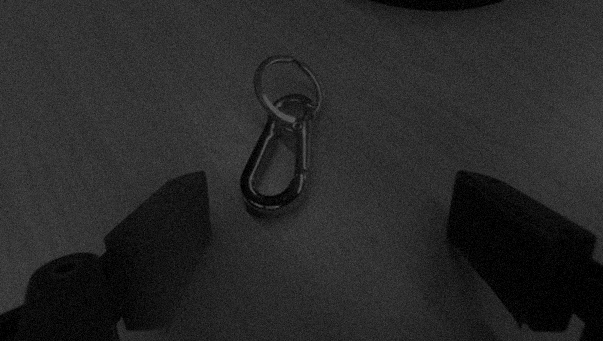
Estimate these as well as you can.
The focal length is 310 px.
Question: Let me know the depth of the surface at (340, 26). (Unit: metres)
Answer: 0.153

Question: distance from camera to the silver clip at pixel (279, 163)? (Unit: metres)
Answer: 0.116

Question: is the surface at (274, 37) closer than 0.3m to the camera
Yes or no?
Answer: Yes.

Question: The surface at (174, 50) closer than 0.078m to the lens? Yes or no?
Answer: No.

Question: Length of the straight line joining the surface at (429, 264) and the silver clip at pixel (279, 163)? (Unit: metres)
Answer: 0.062

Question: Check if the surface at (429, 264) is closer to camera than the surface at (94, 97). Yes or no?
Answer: Yes.

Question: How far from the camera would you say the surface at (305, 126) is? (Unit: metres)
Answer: 0.117

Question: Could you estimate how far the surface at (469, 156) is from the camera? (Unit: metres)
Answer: 0.117

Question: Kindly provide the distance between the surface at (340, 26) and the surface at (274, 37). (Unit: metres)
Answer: 0.034

